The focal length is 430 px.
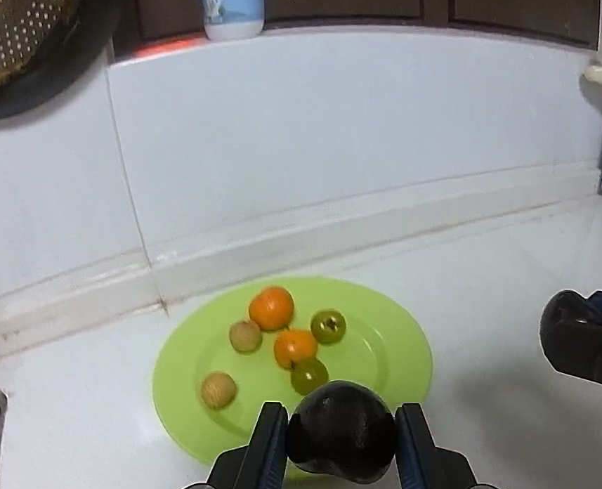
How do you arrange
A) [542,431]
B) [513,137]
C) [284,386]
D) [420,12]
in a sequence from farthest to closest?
[513,137] > [420,12] > [284,386] > [542,431]

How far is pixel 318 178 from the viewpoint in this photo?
0.459 meters

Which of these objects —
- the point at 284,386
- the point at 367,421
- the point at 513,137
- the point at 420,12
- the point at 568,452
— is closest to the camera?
the point at 367,421

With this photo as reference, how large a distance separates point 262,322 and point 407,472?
0.277m

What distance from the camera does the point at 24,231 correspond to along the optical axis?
362 mm

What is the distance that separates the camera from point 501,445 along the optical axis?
0.821 feet

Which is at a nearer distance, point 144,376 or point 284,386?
point 284,386

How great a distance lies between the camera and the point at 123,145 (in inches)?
14.57

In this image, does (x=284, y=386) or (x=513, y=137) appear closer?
(x=284, y=386)

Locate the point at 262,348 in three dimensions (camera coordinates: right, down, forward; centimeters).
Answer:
(-3.3, 8.7, 35.8)

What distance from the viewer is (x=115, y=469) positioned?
261mm

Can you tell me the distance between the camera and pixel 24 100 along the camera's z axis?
300mm

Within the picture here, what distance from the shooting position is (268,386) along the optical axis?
0.318 meters

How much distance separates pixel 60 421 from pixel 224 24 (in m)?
0.379

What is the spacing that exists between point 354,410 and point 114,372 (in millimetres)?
317

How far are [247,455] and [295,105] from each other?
37.1cm

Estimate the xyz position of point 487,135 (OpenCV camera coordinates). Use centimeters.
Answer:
(23.6, -14.7, 51.2)

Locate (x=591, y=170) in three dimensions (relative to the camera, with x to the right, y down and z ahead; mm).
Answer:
(484, -143, 605)

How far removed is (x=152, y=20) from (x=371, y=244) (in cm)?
35.2

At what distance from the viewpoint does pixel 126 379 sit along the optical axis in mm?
344

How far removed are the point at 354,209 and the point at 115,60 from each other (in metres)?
0.302

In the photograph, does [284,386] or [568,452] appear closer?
[568,452]

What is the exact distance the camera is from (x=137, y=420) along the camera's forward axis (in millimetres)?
302
